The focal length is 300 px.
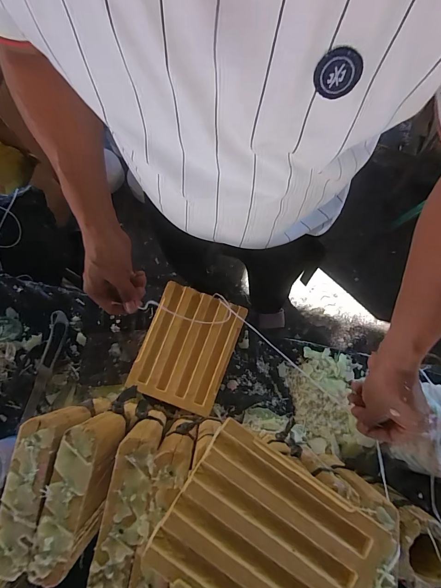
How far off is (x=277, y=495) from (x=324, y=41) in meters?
0.402

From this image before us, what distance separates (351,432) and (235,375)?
233 millimetres

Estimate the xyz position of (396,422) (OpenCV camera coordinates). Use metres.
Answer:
(0.225, 0.164, 0.383)

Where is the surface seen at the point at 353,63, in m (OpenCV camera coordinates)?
(0.074, -0.128, 0.167)

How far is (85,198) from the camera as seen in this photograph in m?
0.407

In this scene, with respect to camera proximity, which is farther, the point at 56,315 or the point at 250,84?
the point at 56,315

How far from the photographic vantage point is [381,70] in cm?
17.4

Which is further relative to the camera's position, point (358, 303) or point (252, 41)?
point (358, 303)

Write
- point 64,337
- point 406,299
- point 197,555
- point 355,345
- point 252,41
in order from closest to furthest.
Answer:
point 252,41 < point 197,555 < point 406,299 < point 64,337 < point 355,345

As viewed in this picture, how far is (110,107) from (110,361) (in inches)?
17.99

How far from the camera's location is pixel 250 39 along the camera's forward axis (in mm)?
166

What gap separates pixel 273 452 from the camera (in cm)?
33.7

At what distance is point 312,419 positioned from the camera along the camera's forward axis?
566 mm

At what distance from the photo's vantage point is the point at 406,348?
364 millimetres

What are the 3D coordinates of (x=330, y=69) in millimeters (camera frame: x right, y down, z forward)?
(63, -128, 172)

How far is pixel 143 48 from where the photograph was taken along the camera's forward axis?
0.599 ft

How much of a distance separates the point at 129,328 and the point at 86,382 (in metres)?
0.124

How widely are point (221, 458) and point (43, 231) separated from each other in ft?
2.856

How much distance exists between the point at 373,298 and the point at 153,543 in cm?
140.9

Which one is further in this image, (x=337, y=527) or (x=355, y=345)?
(x=355, y=345)

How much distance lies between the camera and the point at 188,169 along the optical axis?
27.2cm

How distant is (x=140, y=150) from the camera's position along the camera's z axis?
0.271m

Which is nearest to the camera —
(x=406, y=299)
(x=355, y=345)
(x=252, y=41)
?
(x=252, y=41)
